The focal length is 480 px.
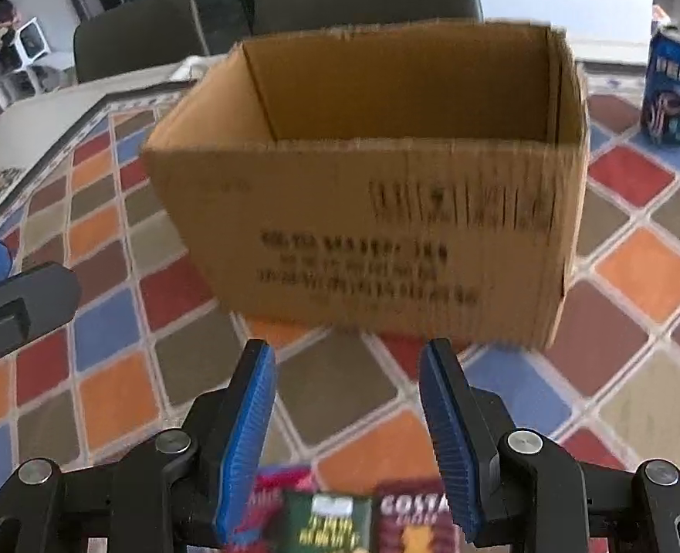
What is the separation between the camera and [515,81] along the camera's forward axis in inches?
10.91

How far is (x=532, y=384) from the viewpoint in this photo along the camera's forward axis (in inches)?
10.23

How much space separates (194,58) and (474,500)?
82.4 centimetres

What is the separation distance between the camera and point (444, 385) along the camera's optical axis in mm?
101

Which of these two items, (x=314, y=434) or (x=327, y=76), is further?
(x=327, y=76)

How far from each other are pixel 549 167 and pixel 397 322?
0.14 metres

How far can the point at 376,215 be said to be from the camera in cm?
21.4

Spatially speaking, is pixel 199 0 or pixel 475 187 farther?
pixel 199 0

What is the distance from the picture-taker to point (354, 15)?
0.64m

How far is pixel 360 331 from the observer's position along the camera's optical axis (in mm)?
305

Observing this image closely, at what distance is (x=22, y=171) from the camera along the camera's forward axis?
0.64 m

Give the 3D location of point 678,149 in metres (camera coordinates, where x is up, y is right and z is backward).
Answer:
(0.108, 0.311, -0.346)

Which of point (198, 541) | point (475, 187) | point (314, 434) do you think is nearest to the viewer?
point (198, 541)

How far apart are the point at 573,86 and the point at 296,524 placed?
249 mm

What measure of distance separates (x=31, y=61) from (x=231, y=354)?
2.09 meters

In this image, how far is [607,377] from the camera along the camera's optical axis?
0.811 ft

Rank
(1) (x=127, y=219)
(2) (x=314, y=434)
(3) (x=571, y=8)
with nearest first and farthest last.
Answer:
(2) (x=314, y=434) → (1) (x=127, y=219) → (3) (x=571, y=8)

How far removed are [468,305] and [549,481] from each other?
183 mm

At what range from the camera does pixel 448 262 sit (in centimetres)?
22.5

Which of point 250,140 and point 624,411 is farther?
point 250,140

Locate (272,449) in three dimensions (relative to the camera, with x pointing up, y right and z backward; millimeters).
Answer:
(-105, -40, -272)

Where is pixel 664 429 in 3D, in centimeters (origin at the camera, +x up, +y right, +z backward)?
(-9.3, 18.3, -21.5)

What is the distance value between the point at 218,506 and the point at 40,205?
61.5 centimetres
